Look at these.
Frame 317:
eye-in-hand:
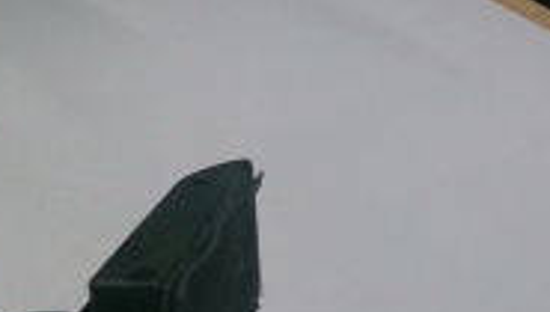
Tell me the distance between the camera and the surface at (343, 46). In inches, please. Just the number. 14.6
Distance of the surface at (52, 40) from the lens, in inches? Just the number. 13.1
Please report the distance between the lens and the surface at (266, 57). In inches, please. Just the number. 13.6
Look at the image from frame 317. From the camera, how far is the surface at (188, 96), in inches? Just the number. 12.1
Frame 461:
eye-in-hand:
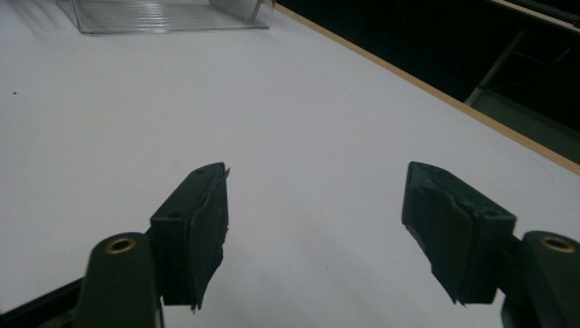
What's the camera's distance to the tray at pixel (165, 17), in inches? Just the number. 14.5
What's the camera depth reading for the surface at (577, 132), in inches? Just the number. 51.7
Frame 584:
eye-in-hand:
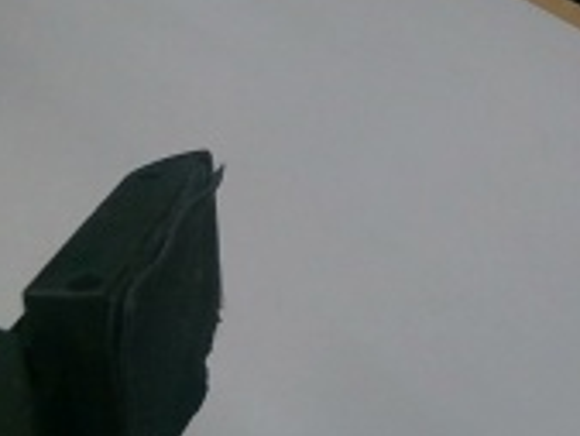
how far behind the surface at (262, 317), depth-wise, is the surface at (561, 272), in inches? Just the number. 1.4
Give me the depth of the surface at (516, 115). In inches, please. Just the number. 13.6
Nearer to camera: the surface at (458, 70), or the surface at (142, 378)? surface at (142, 378)
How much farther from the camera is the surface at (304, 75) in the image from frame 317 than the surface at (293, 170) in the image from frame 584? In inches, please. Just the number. 2.1
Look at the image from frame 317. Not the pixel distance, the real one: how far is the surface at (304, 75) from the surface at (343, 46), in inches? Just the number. 1.8
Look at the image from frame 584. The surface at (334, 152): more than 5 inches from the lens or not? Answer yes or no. Yes
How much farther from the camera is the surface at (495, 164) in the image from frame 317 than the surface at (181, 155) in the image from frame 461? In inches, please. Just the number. 3.4
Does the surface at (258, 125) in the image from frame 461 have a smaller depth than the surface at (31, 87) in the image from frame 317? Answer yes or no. Yes
